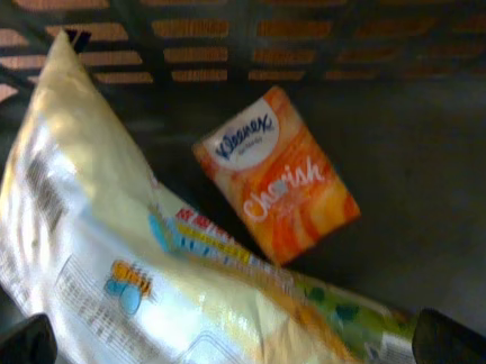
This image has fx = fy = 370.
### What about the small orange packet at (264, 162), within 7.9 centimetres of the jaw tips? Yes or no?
no

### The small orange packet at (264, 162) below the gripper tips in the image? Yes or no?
no

